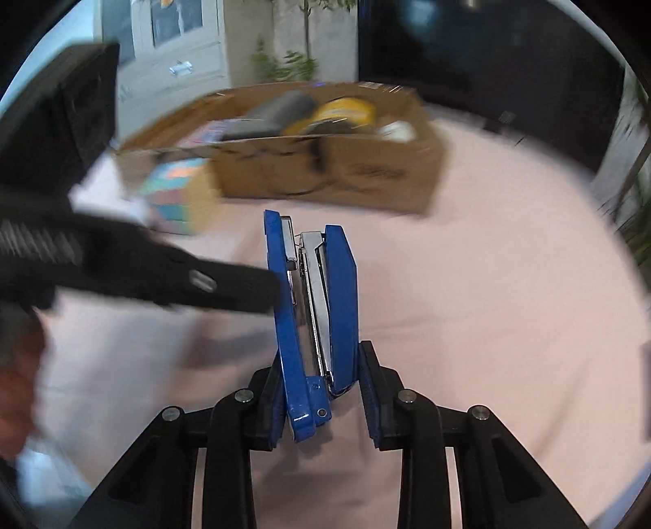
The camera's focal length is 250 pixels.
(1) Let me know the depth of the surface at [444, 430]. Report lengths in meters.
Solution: Estimated at 0.064 m.
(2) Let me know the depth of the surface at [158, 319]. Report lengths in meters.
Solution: Estimated at 0.155 m.
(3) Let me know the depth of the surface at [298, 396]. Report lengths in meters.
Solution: Estimated at 0.090 m.
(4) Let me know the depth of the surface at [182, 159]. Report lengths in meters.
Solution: Estimated at 0.216 m.
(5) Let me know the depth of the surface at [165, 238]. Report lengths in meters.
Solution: Estimated at 0.215 m.
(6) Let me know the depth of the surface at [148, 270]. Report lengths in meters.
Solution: Estimated at 0.072 m.
